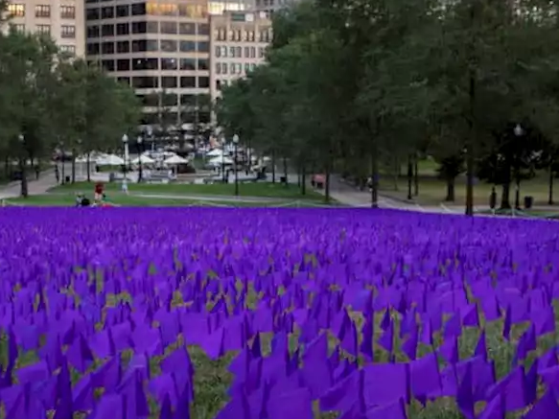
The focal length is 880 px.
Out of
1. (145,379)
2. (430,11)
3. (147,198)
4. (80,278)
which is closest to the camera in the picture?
(145,379)

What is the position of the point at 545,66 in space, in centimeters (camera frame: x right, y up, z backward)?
(1169, 638, -4058)

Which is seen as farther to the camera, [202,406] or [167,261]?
[167,261]

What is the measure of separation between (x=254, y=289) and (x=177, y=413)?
19.7 feet

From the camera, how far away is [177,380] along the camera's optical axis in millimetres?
6557

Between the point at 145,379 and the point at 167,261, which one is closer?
the point at 145,379

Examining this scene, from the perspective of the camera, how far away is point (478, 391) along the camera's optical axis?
653 cm

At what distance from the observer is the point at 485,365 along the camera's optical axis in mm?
6675

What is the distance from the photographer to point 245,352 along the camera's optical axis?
275 inches

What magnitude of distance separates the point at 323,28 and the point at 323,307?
39392 millimetres

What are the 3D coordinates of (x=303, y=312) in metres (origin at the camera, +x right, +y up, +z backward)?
(0.24, -1.10, -9.54)

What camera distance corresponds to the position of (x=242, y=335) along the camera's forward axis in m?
8.75

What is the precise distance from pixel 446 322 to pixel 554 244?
8719mm

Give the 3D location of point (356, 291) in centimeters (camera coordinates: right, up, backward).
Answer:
(92, -101, -1102)

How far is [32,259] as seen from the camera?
1465cm

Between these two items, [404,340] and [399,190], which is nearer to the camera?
[404,340]

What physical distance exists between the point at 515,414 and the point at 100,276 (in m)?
7.70

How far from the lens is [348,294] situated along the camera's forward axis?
11.0 meters

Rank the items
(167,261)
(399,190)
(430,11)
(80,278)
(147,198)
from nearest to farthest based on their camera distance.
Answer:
1. (80,278)
2. (167,261)
3. (430,11)
4. (147,198)
5. (399,190)

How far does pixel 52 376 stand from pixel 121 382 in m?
0.61

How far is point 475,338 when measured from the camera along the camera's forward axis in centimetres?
923

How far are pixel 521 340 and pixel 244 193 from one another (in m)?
53.2

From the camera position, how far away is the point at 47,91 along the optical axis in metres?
62.1
